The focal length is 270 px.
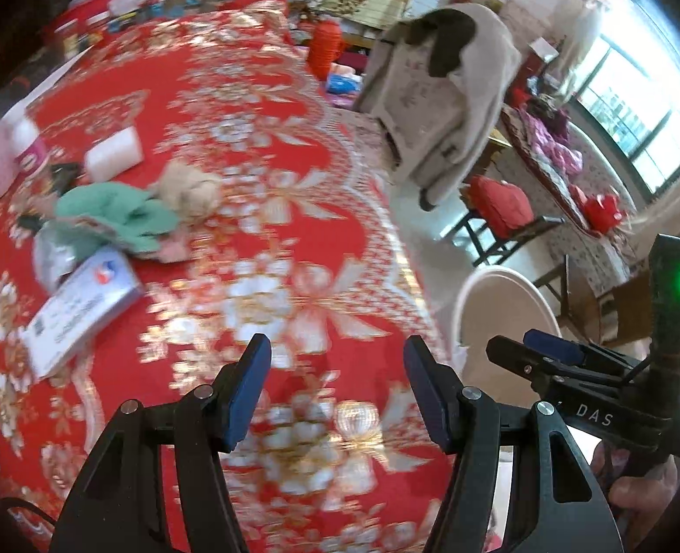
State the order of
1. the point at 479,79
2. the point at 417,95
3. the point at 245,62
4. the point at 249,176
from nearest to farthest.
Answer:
the point at 249,176, the point at 245,62, the point at 479,79, the point at 417,95

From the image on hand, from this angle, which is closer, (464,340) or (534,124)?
(464,340)

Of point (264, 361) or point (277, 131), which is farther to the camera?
point (277, 131)

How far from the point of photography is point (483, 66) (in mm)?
382

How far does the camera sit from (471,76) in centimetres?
40.3

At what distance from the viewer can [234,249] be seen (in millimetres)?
187

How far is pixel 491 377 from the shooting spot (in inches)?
17.10

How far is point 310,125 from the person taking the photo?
28.1cm

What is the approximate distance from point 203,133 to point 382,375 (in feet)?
0.949

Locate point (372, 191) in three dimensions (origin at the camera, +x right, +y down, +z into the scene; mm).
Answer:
(32, -82, 252)

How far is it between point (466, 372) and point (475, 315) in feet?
0.481

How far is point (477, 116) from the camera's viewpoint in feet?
1.501

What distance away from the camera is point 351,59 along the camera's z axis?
1.193 m

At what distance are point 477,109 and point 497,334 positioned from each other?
0.464m

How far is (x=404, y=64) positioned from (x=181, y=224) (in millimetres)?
849

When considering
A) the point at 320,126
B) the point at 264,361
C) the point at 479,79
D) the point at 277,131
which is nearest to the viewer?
the point at 264,361

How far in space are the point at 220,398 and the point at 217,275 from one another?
12.0cm

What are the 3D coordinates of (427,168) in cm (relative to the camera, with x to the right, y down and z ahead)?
(24.7, -30.4, 69.3)

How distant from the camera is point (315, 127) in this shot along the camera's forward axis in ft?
0.921

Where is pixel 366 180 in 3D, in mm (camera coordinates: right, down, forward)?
(27, -96, 258)

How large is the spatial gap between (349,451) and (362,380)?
50mm

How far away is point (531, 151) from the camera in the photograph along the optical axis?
1.649 meters

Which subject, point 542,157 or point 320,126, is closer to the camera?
point 320,126
